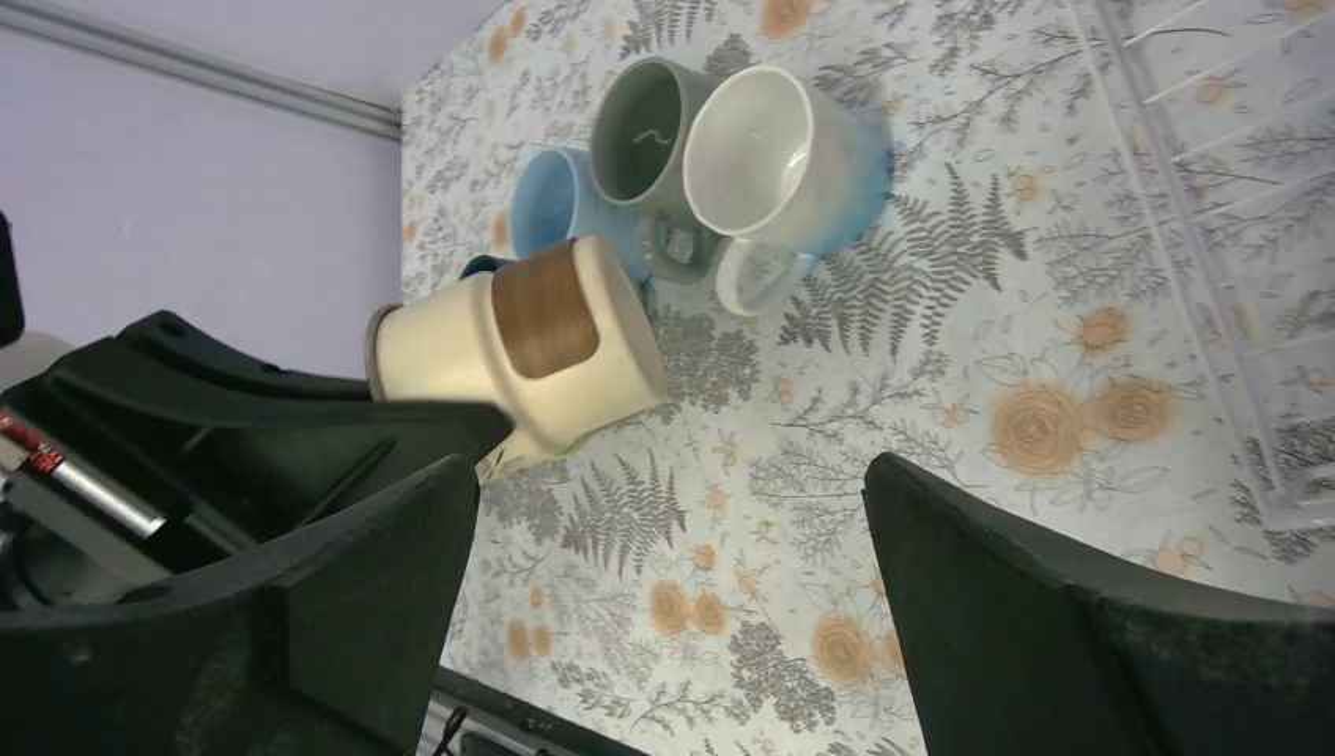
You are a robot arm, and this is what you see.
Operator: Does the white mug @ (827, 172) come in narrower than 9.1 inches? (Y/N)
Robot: Y
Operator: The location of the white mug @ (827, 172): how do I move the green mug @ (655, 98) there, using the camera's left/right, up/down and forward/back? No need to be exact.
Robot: 3 inches right; 3 inches down; 4 inches back
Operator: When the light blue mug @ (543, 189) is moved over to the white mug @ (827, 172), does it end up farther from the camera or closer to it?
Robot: closer
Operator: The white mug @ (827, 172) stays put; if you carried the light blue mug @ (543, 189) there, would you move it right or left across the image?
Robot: right
